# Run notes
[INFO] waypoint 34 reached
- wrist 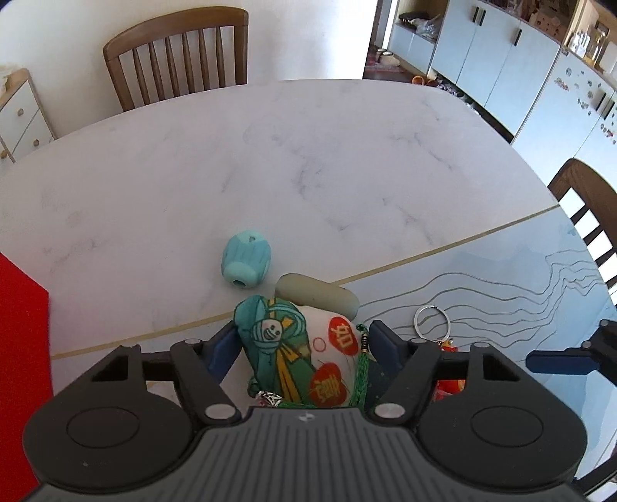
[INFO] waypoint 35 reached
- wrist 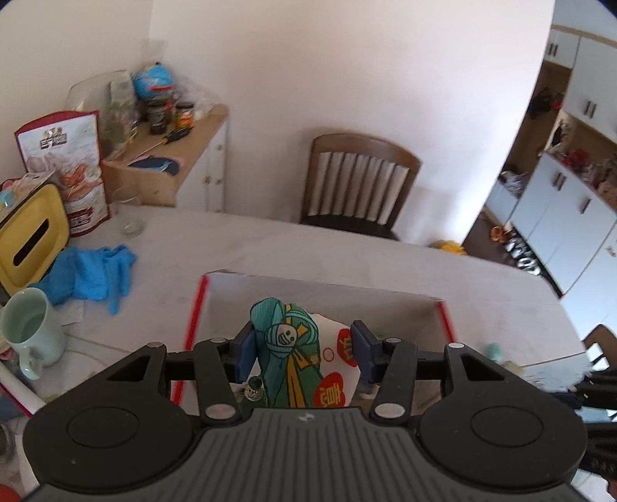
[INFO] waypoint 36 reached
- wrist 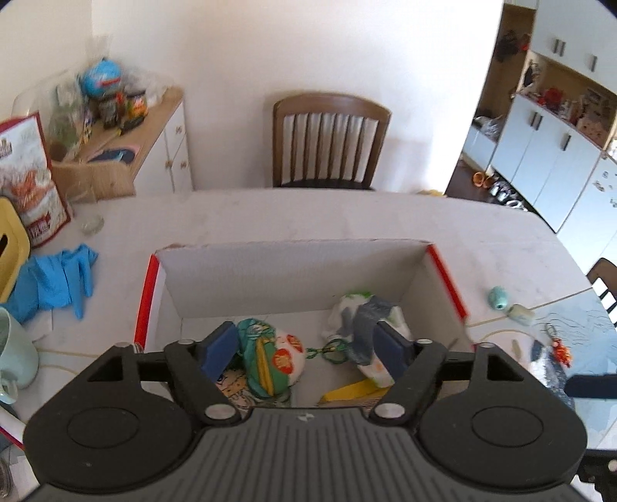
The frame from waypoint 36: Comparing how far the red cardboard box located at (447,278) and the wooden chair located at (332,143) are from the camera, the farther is the wooden chair.
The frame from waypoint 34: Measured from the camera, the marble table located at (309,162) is 25.8 centimetres away.
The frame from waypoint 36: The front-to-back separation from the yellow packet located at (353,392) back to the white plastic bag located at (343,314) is 7.0 centimetres.
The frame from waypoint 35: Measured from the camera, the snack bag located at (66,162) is 34.0 centimetres away.
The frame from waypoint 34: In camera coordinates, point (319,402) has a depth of 11.9 centimetres.
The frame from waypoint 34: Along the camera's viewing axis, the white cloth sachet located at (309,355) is 12.7 centimetres out.
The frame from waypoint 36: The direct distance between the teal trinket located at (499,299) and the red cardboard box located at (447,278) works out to 19.3 centimetres.
